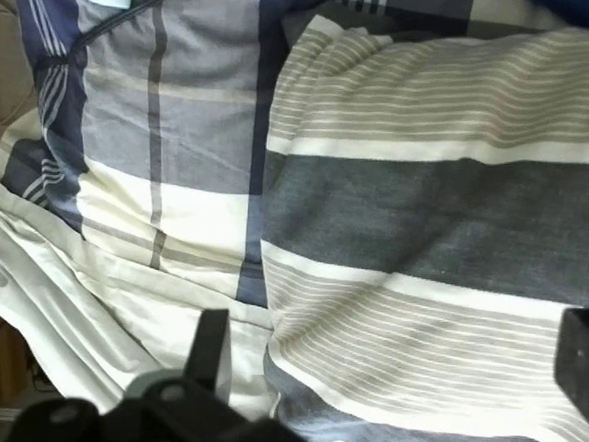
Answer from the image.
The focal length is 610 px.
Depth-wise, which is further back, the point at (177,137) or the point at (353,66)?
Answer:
the point at (177,137)
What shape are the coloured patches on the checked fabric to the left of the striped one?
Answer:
They are roughly rectangular, formed by bands that cross each other.
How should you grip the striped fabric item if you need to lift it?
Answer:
Pinch a good fold of the cloth firmly between your jaws and lift slowly so it doesn't slip or snag.
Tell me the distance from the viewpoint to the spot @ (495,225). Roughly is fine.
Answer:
0.30 meters
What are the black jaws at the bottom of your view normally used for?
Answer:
Gripping and holding objects
